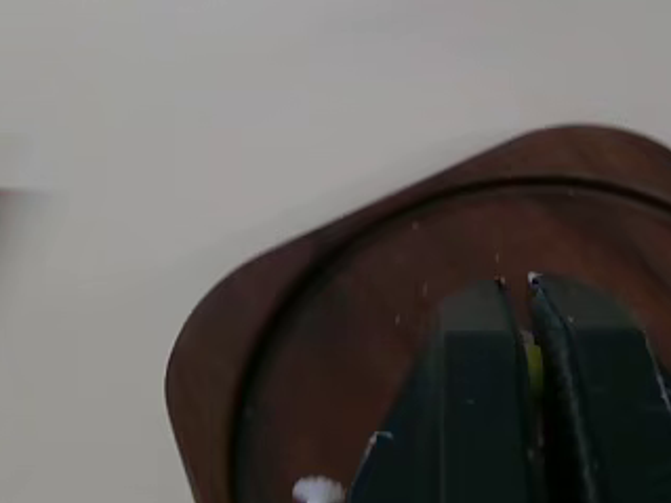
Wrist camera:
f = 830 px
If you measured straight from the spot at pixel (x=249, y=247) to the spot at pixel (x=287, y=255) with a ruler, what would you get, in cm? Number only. 1.5
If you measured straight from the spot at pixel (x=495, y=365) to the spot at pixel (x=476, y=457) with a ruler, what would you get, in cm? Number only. 1.1
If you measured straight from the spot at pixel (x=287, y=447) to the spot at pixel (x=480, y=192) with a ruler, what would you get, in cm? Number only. 5.6
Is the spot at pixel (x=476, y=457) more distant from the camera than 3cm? yes
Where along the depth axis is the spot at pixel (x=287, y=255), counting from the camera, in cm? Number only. 14.3
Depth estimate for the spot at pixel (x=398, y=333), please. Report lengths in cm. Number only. 13.3
